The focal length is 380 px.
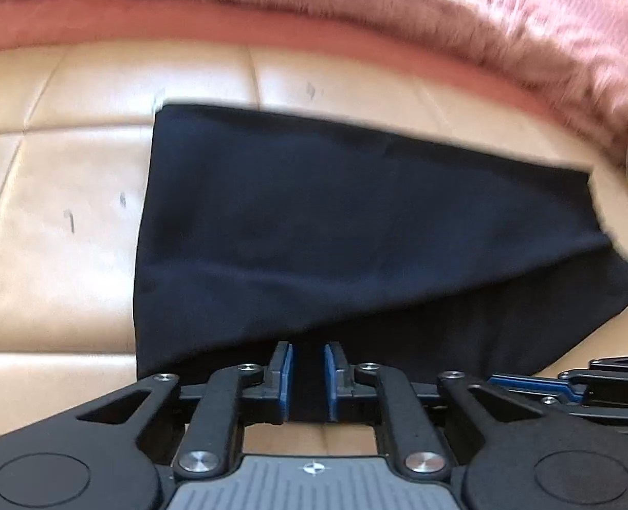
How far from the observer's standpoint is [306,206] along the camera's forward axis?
251 millimetres

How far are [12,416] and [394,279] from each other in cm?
22.9

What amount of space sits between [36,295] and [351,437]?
18.8cm

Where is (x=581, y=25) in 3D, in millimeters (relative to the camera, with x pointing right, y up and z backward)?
(575, 494, -561)

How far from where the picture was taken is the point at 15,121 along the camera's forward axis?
0.748 feet

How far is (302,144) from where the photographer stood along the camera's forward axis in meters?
0.281

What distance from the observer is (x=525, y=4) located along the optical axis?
0.672m

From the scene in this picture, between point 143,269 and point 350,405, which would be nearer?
point 350,405

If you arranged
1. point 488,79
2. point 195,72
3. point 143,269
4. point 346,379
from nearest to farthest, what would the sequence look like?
point 346,379
point 143,269
point 195,72
point 488,79

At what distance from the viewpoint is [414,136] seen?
31.6 cm

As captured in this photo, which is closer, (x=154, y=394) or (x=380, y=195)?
(x=154, y=394)

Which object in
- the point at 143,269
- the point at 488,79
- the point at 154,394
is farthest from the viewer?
the point at 488,79

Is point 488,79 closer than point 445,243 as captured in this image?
No

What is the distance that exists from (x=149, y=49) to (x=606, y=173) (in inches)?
28.92

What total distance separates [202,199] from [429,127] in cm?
26.4

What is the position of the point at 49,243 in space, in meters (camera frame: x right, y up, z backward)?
(-0.158, 0.008, -0.190)

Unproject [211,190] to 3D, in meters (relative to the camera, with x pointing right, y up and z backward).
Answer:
(-0.065, 0.041, -0.237)

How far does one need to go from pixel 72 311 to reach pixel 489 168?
35.5 centimetres

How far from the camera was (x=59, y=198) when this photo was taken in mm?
208

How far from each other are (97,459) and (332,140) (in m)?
0.273

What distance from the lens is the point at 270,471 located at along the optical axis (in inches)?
2.30

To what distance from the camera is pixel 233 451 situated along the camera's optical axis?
6.6 centimetres

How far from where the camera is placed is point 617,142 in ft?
1.870
